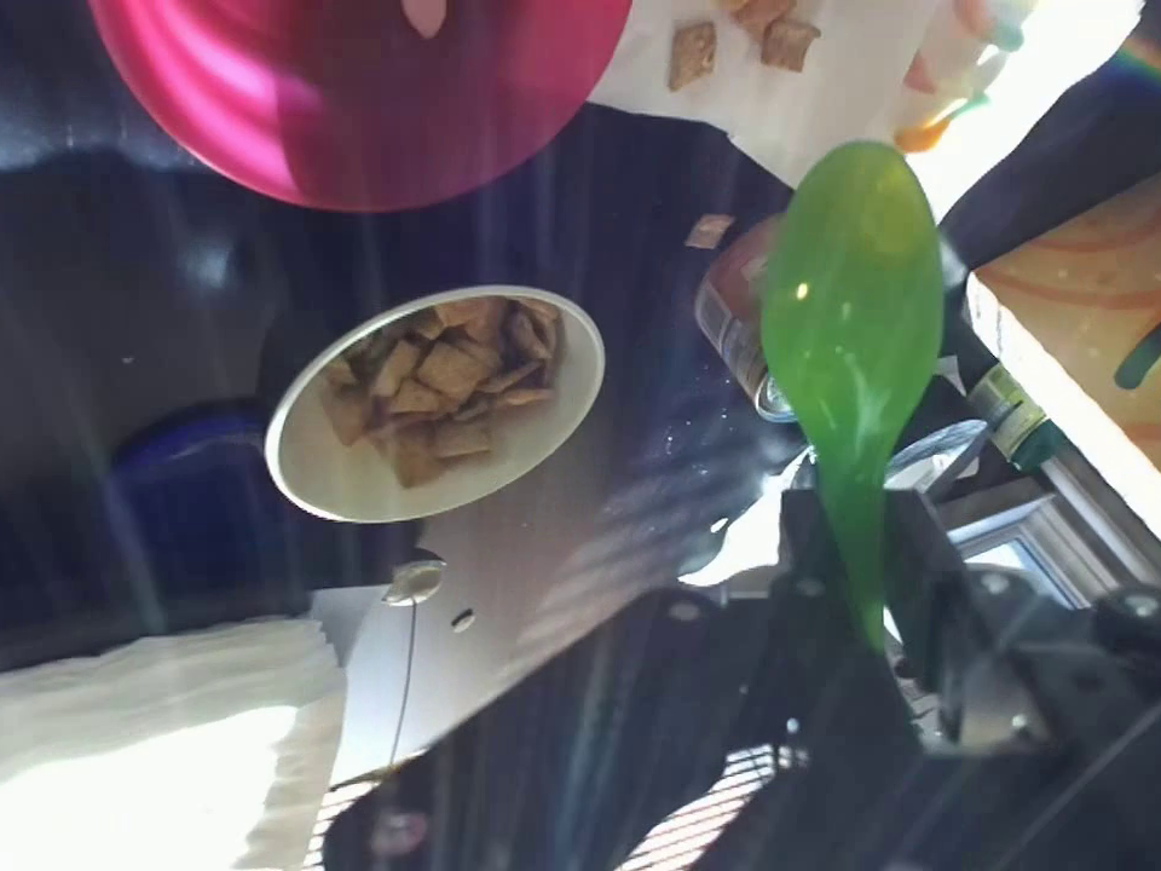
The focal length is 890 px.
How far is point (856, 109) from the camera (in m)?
0.370
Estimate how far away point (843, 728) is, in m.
0.089
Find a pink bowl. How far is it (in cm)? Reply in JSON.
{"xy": [354, 116], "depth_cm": 24.9}
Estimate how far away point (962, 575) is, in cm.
13.1
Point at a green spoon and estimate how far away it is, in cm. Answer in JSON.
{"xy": [854, 270], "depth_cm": 15.1}
